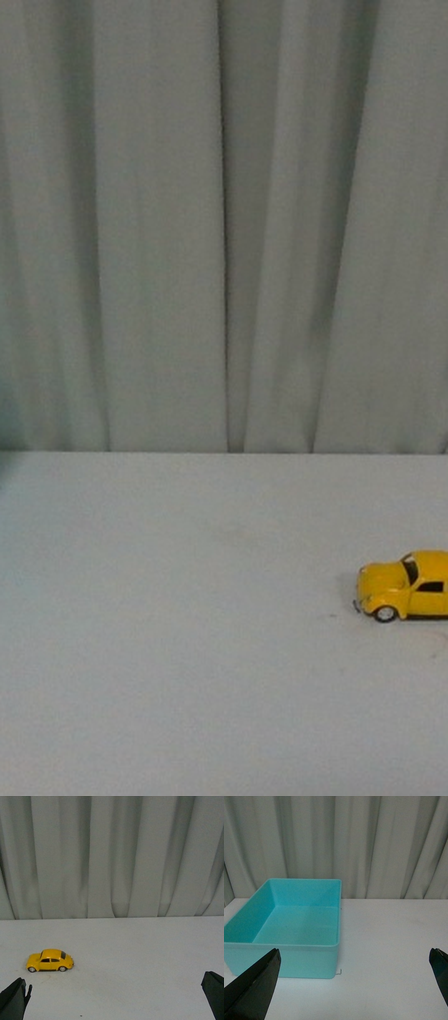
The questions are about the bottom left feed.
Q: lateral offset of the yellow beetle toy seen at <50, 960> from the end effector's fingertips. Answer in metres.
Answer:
Left: 0.087 metres
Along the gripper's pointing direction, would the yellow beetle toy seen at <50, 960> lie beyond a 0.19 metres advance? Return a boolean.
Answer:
True
